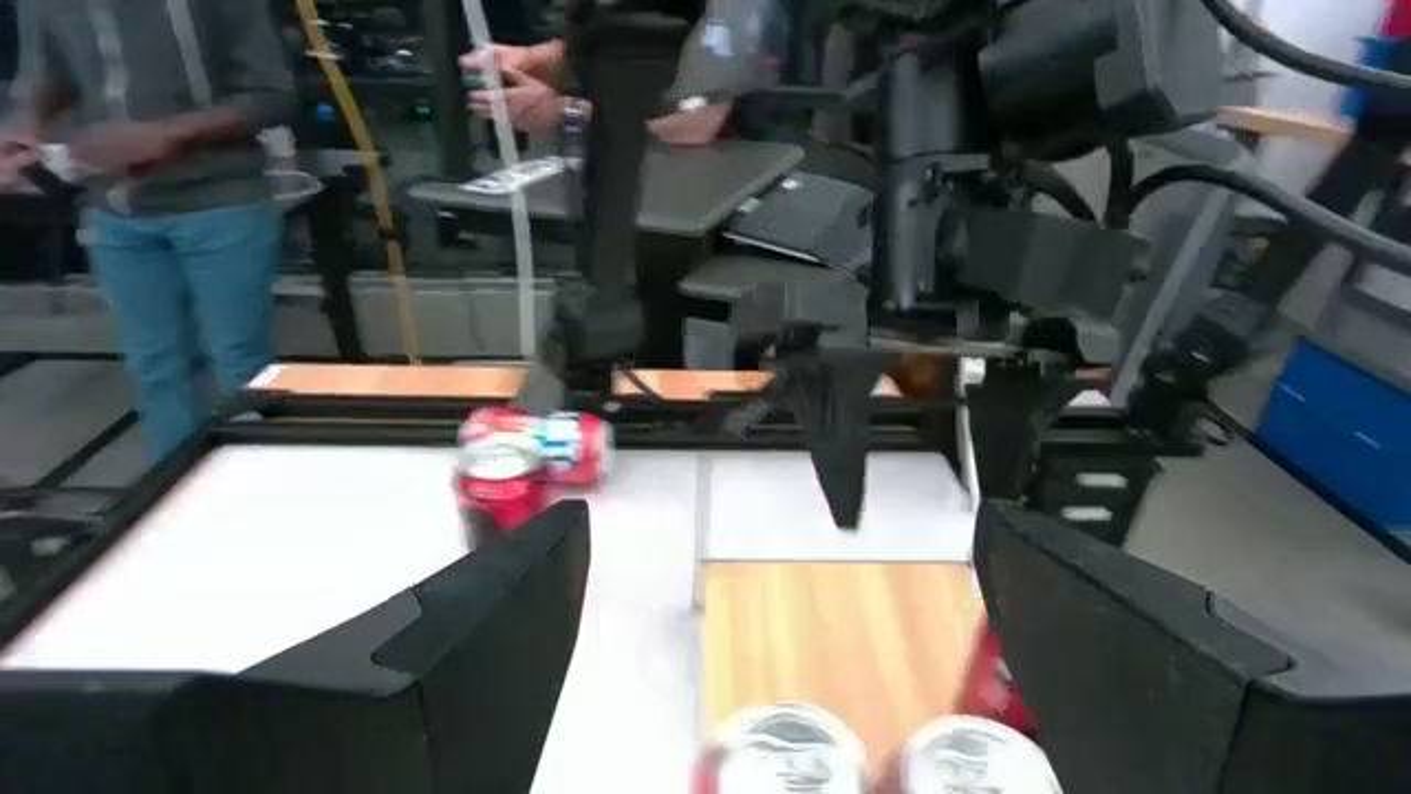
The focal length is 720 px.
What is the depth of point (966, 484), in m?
0.677
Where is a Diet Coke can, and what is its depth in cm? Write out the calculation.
Location: (501, 488)
Edges: (456, 497), (541, 474)
Apparent size = √((541 - 456)² + (497 - 474)²) = 88 px
Real size ≈ 5.7 cm
Distance from the camera = focal length × real size / apparent size = 720 × 5.7 / 88 = 46.6 cm
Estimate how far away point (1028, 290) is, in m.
0.263
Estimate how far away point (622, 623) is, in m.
0.517
